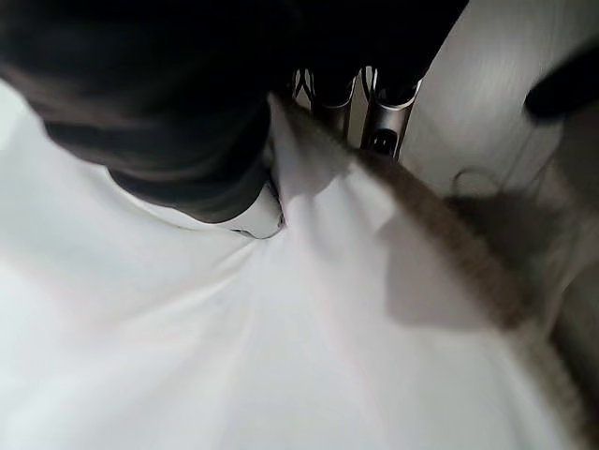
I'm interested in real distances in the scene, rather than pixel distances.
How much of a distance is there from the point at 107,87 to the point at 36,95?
0.016 metres

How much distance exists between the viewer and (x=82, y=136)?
73 mm

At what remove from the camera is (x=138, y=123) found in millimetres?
65

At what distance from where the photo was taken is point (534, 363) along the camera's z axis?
0.343 feet

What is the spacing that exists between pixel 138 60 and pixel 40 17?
0.016 meters

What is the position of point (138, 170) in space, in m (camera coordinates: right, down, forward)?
(-0.041, -0.019, 0.083)

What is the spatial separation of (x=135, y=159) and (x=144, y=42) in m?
0.032

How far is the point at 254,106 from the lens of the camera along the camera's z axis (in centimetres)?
8.2

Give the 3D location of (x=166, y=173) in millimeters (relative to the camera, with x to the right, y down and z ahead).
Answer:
(-35, -19, 86)

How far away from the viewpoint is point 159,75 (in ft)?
0.190

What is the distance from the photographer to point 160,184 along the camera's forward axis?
91 millimetres

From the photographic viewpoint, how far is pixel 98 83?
0.055 meters

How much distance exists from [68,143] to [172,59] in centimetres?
4.0

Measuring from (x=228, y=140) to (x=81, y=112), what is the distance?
3.4 centimetres

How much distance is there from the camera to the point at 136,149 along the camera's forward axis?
0.243 ft

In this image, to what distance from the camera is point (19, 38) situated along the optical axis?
0.048 metres

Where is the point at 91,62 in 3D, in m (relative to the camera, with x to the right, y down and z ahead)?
(-0.034, -0.031, 0.051)
